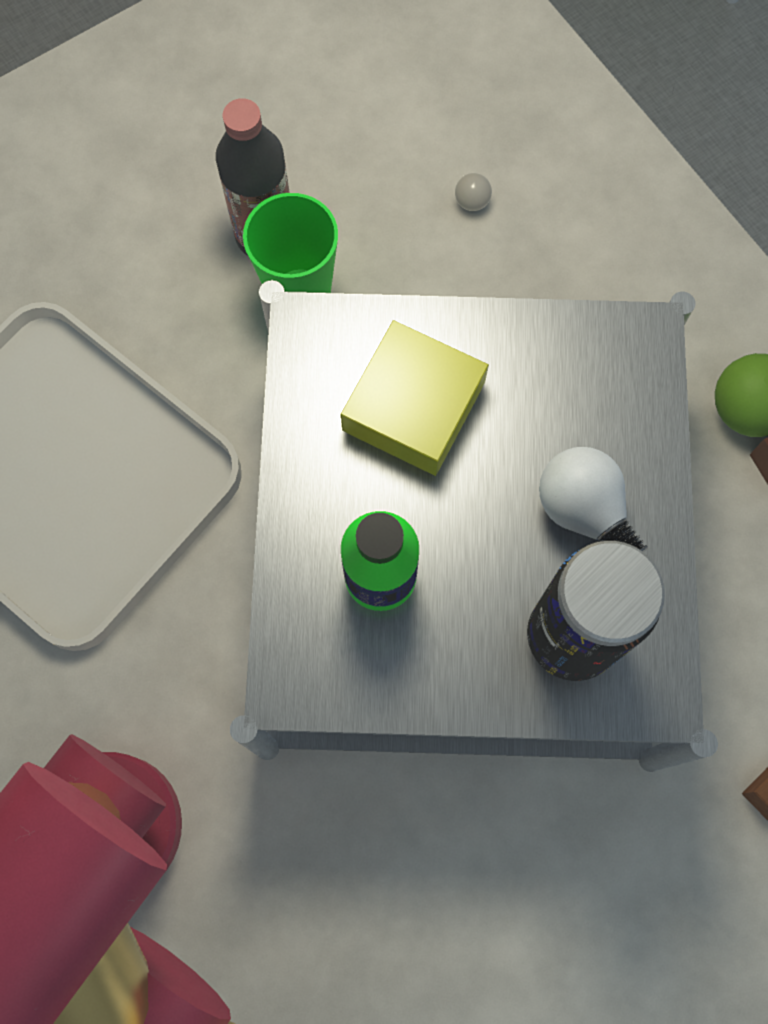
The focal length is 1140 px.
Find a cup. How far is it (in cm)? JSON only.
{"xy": [293, 242], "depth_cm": 102.1}
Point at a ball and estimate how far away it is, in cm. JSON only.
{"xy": [473, 191], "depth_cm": 105.1}
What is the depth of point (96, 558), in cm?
98.4
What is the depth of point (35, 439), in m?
1.015
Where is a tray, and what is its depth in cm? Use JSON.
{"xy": [94, 478], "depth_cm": 100.5}
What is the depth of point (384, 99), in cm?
111.7
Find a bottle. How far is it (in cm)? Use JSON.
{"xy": [248, 163], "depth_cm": 93.0}
